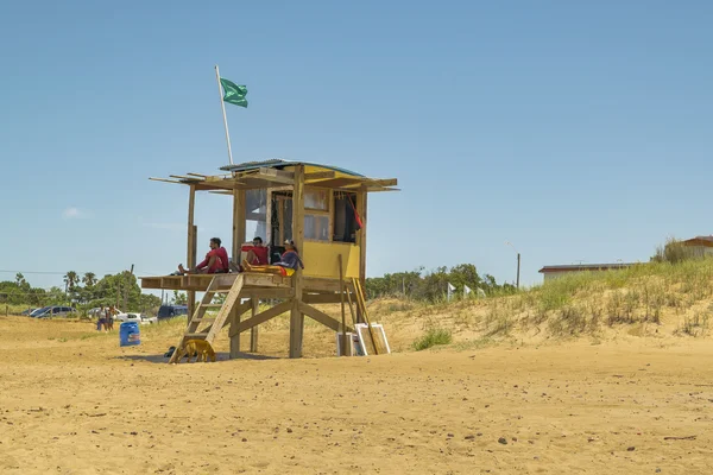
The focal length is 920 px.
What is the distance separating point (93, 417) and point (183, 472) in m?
2.48

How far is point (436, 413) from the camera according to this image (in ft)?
32.9

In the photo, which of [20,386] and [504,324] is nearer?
[20,386]

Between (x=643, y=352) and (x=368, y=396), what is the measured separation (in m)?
6.17

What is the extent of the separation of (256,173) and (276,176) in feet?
1.59

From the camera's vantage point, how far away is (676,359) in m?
14.5

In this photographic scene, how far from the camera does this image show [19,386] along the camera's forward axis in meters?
12.3

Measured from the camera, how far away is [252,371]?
587 inches

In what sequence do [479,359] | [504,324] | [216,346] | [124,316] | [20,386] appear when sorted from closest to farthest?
1. [20,386]
2. [479,359]
3. [504,324]
4. [216,346]
5. [124,316]

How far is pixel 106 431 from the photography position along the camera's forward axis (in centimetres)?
916

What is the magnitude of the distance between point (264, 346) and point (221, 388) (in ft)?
39.1

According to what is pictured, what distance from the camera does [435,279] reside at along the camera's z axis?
56094mm

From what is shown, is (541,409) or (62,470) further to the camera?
(541,409)

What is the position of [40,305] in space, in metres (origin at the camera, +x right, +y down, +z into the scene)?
(-23.28, 5.04, 68.19)

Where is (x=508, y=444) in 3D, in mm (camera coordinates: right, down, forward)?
(1386, 1896, 8453)

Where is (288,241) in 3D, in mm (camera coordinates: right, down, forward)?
(-1427, 87, 19297)

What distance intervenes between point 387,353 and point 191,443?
10469mm

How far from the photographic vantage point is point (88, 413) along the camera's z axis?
10.0m

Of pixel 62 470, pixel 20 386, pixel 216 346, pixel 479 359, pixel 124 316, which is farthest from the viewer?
pixel 124 316

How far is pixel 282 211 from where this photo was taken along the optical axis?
20.9 m

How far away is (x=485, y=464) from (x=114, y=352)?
14748mm

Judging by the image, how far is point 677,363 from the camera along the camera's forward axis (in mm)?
14016

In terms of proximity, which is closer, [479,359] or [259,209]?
[479,359]
